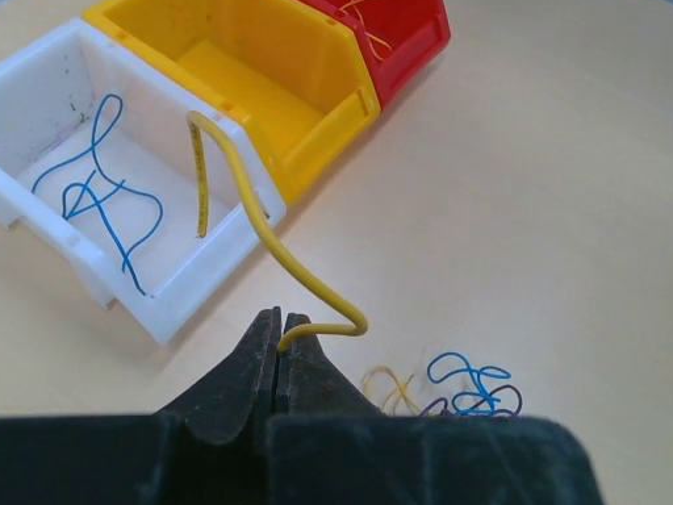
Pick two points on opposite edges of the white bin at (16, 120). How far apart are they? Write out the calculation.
True size ≈ 17.8 cm
Edge pixels: (1, 63), (227, 274)
Size in the image = √((227 - 1)² + (274 - 63)²) = 309 px
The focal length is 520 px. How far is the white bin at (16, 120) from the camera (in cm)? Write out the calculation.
Distance from the camera = focal length · true size / size in the image = 520 · 17.8 / 309 = 30.0 cm
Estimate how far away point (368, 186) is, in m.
0.389
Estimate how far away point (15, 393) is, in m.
0.288
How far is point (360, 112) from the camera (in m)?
0.373
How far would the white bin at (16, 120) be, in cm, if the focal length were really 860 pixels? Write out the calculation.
Distance from the camera = focal length · true size / size in the image = 860 · 17.8 / 309 = 49.5 cm
